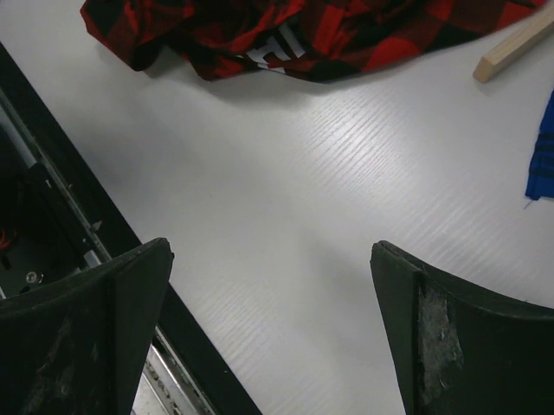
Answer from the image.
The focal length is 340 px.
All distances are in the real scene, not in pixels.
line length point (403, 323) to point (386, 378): 15.0 cm
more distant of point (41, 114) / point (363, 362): point (41, 114)
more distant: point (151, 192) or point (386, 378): point (151, 192)
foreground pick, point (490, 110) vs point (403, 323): point (403, 323)
